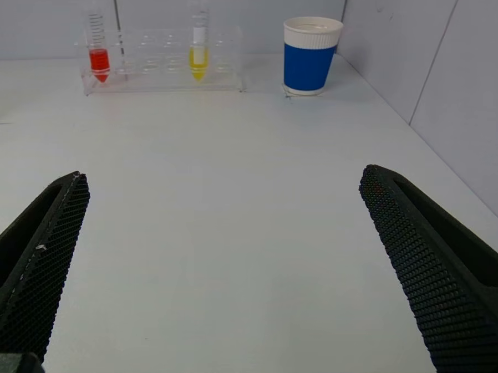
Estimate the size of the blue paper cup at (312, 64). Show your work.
Actual span: about 10.8 cm
Endpoints: (312, 95), (313, 17)
Apparent span = sqrt((313 - 312)^2 + (95 - 17)^2) = 78 px
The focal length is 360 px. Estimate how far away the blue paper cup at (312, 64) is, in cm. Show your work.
Distance from the camera = focal length * actual span / apparent span = 360 * 10.8 / 78 = 49.8 cm
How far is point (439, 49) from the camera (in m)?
0.382
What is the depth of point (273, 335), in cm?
23.0
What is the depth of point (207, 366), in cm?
21.5
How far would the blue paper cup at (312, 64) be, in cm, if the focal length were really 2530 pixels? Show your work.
Distance from the camera = focal length * actual span / apparent span = 2530 * 10.8 / 78 = 350.3 cm
